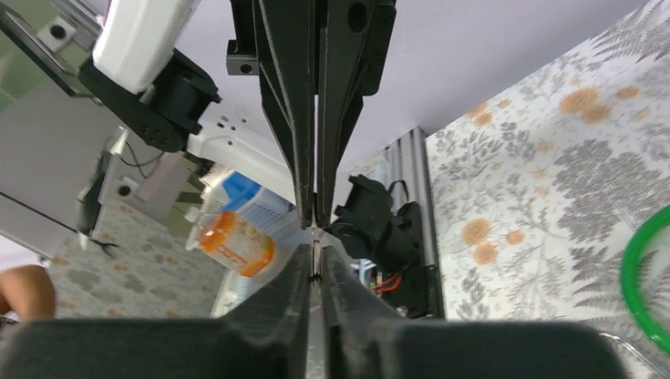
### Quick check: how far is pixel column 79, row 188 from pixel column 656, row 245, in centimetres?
231.8 centimetres

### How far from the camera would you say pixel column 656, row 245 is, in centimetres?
36.0 centimetres

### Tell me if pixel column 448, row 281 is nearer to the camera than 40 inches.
yes

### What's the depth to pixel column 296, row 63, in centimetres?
14.4 centimetres

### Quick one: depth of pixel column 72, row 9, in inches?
26.1 inches

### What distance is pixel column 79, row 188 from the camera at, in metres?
2.005 metres

